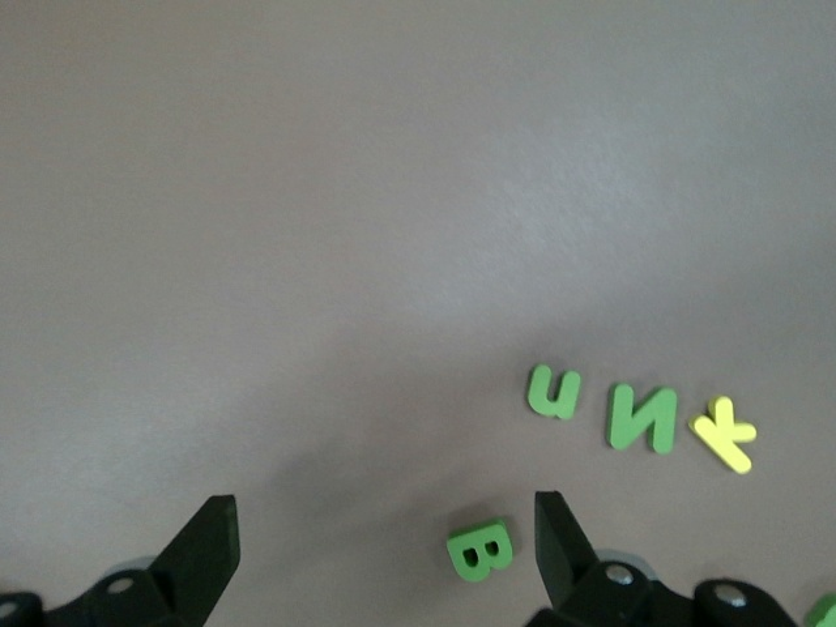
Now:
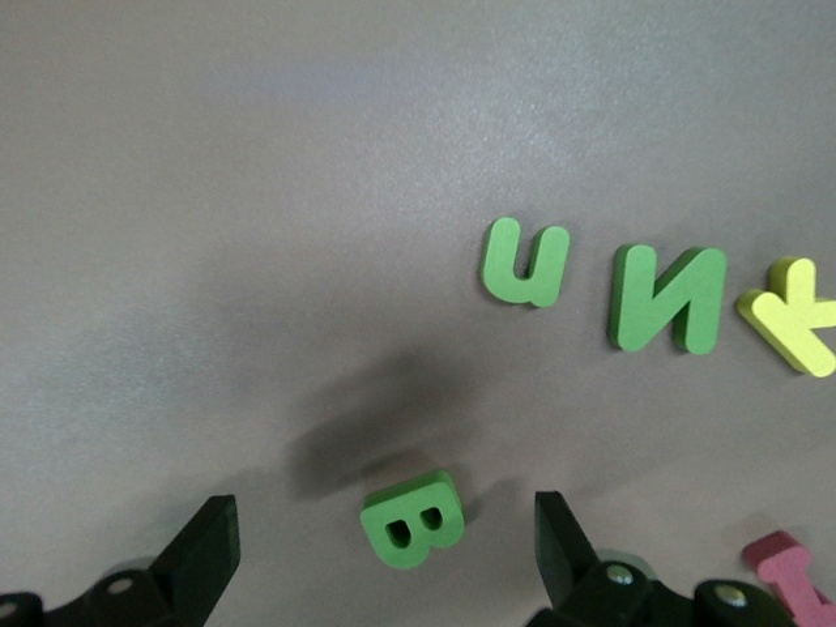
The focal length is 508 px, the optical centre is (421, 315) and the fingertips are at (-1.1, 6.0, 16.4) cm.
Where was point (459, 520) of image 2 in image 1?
[509, 551]
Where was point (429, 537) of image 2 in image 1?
[489, 561]
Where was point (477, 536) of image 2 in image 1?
[523, 564]
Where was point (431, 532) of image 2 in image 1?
[491, 557]
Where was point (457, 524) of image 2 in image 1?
[508, 553]
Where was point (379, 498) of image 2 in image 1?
[458, 532]
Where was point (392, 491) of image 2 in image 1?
[467, 529]
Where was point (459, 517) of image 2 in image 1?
[509, 549]
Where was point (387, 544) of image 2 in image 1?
[463, 563]
